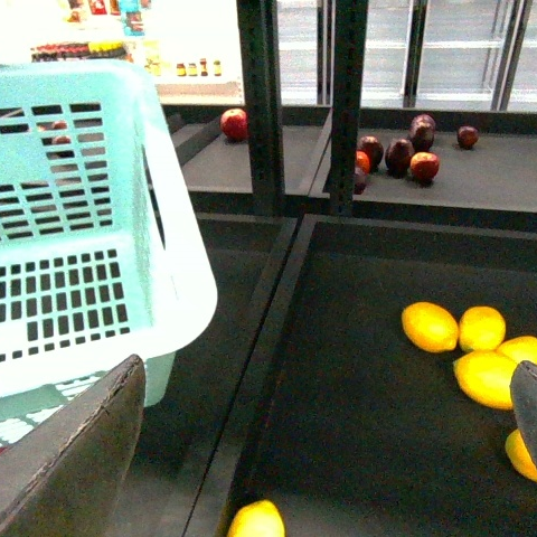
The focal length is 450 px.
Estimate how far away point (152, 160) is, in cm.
32.2
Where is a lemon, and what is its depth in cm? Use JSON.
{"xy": [255, 520], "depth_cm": 42.5}
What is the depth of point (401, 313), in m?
0.728
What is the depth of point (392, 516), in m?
0.466
